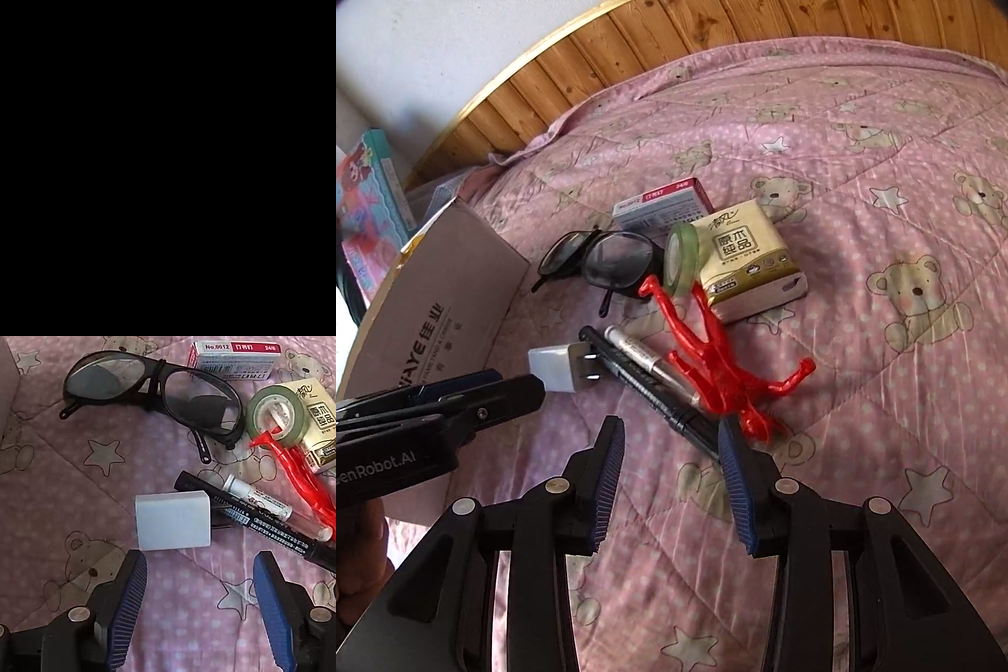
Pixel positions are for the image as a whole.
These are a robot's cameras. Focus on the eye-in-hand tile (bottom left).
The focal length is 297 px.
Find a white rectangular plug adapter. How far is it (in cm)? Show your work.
Position in the image: (173, 522)
Opposite edges: (136, 522), (211, 517)
Size in the image = √((211 − 136)² + (522 − 517)²) = 75 px
Actual size ≈ 4.3 cm
Distance from the camera = focal length × actual size / size in the image = 297 × 4.3 / 75 = 17.0 cm
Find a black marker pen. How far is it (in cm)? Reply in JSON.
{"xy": [262, 526], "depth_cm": 18.6}
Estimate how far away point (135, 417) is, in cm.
21.3
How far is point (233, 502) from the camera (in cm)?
18.7
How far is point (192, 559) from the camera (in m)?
0.180
